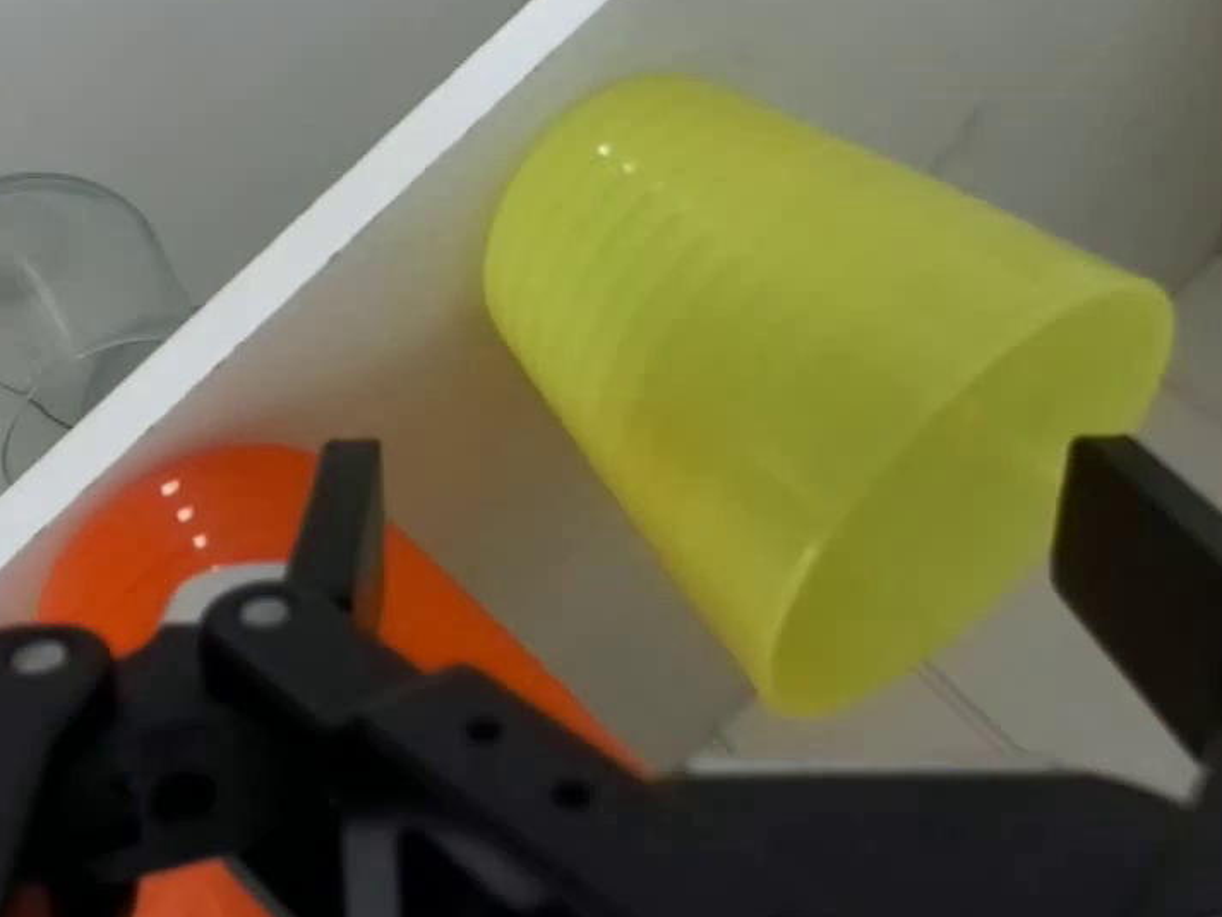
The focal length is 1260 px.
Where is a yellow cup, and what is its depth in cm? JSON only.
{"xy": [737, 300], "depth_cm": 17.9}
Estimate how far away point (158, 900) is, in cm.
16.0
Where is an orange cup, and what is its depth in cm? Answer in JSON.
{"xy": [156, 523], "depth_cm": 19.5}
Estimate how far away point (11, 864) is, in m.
0.084
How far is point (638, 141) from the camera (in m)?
0.202
